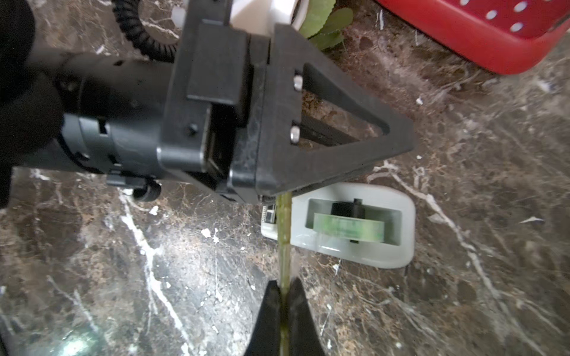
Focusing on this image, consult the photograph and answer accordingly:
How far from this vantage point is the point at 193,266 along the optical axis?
7.73 inches

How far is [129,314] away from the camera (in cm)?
19.3

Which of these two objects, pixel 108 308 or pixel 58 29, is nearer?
pixel 108 308

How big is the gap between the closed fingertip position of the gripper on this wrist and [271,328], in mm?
30

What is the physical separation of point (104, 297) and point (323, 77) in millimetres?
274

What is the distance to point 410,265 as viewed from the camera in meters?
0.177

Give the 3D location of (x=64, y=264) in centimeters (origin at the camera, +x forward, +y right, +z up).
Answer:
(21.1, -23.2, -8.7)

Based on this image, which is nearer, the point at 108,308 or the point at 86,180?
the point at 108,308

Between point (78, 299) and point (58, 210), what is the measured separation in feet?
0.316

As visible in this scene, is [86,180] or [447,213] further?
[86,180]

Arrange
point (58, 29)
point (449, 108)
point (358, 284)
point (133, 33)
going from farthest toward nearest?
point (58, 29) > point (449, 108) > point (358, 284) > point (133, 33)

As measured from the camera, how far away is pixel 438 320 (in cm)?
16.6

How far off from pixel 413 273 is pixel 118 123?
22.7cm

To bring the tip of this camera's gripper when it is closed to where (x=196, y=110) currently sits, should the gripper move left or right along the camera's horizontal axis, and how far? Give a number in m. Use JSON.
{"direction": "left", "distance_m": 0.028}

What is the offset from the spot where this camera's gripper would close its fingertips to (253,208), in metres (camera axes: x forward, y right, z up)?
(0.107, -0.031, 0.021)

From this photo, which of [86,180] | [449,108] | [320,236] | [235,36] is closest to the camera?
[235,36]

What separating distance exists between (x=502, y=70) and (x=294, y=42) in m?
0.228

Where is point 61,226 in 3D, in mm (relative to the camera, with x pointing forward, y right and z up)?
(220, -246, -51)

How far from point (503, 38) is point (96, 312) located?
1.455 ft

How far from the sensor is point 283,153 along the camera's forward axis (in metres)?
0.073

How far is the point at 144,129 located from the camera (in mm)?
81

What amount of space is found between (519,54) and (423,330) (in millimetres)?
236

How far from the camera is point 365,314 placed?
0.172 m

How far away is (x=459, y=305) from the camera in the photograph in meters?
0.167

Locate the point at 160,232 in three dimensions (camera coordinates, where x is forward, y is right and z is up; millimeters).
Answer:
(207, -129, -53)

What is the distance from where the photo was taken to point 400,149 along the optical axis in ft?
0.322

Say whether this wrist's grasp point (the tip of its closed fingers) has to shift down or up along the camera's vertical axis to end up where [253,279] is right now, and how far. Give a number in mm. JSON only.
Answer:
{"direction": "down", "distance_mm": 39}
